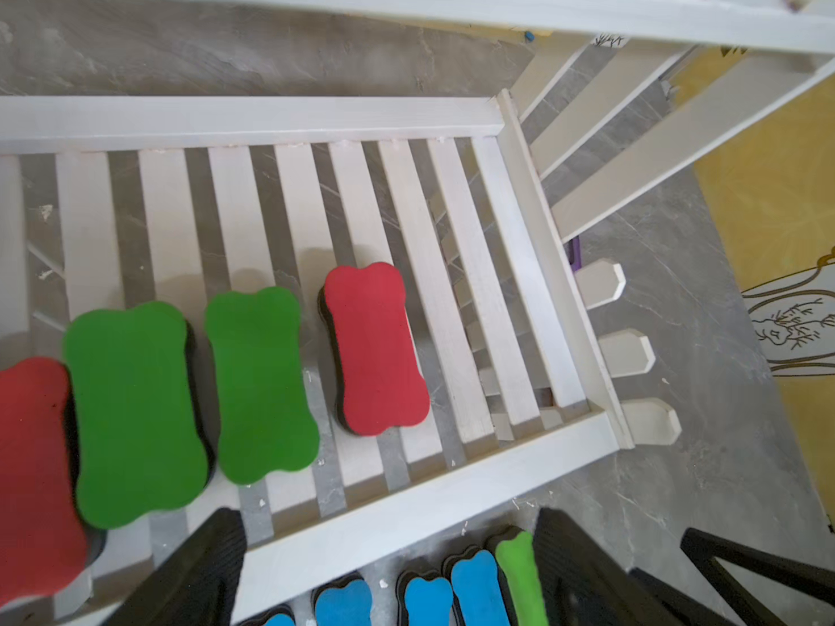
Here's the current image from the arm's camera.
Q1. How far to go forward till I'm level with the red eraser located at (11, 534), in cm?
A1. 1.2 centimetres.

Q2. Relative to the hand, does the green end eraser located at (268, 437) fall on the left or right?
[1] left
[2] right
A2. [1]

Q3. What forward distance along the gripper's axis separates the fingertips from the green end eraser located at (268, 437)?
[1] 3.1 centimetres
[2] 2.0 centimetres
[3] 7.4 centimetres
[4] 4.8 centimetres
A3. [4]

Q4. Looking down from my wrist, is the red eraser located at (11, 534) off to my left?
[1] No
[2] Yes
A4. [2]

